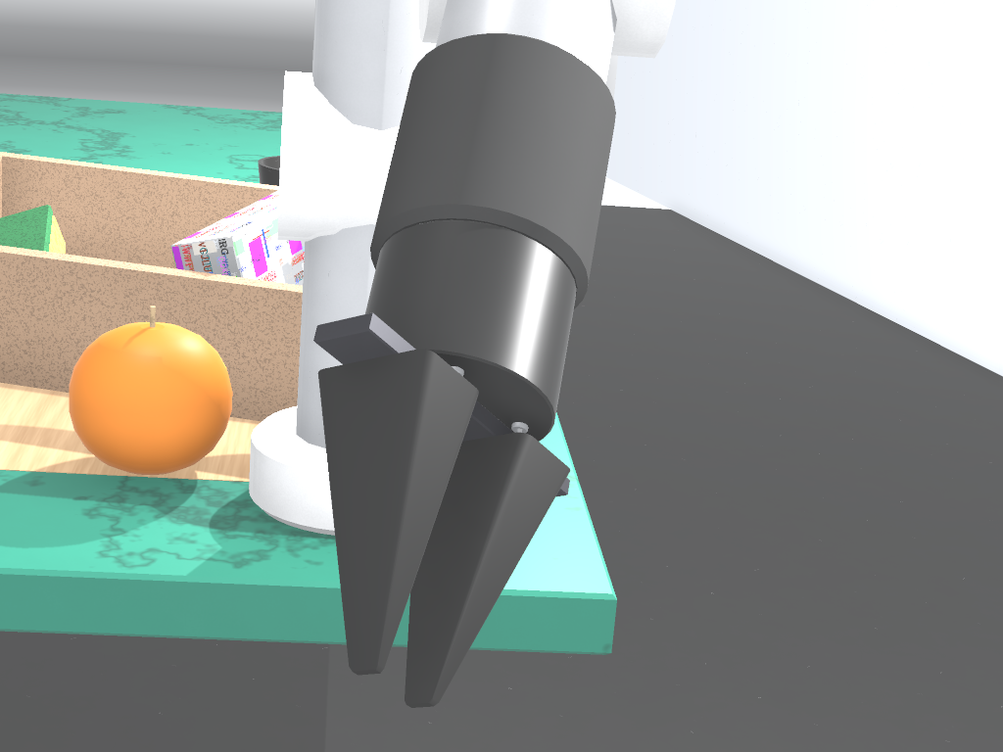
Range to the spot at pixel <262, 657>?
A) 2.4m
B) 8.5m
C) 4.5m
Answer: A
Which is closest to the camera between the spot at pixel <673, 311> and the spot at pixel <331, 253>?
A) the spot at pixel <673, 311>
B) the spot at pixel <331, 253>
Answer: B
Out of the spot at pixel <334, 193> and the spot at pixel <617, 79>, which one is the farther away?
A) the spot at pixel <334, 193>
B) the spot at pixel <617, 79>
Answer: B
